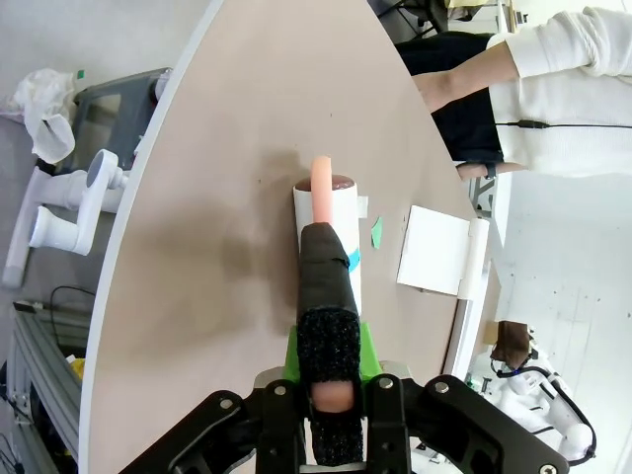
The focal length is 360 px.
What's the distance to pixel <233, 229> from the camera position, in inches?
Maybe 8.4 in.
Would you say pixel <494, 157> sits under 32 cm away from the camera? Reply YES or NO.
NO.
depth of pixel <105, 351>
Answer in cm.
Its depth is about 15.0 cm.
